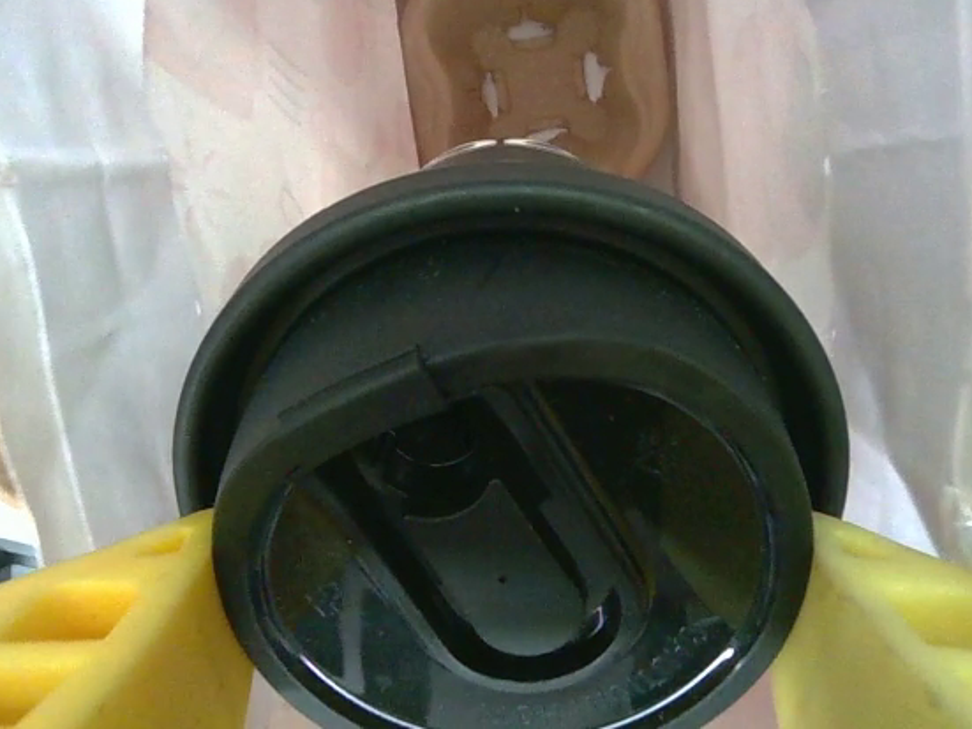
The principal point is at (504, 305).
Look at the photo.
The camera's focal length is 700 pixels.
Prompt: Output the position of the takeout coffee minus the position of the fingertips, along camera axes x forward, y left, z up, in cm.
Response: (-2.0, 0.1, 1.7)

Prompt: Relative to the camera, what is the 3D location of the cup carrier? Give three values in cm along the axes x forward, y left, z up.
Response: (32.6, -1.4, 11.6)

